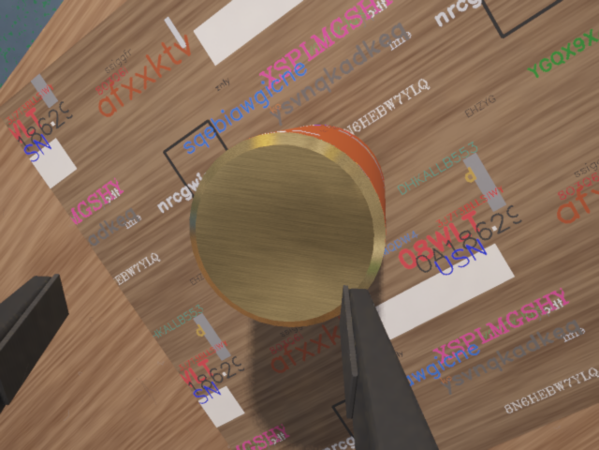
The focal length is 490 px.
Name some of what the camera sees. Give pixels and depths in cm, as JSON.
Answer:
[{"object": "can", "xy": [290, 223], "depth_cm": 17.8}]

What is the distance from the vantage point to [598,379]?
0.928 ft

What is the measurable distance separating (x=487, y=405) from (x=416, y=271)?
0.09m

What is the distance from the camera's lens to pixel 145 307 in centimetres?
32.1

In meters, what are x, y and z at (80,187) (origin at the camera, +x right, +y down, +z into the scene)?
(-0.137, -0.024, 0.309)

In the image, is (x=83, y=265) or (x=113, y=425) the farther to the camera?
(x=113, y=425)

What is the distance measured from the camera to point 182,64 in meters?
0.28

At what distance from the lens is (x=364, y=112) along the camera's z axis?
0.27m

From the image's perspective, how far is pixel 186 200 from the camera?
300 millimetres

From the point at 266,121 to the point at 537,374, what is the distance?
0.21 m

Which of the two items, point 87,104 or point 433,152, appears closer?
point 433,152

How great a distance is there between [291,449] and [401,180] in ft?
0.62

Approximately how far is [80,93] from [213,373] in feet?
0.63

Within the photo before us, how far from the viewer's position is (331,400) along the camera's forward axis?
0.31 meters

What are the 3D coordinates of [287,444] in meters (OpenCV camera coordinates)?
(-0.008, 0.145, 0.326)

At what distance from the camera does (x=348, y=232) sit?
0.574ft

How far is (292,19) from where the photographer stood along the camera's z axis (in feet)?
0.88

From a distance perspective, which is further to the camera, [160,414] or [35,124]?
[160,414]
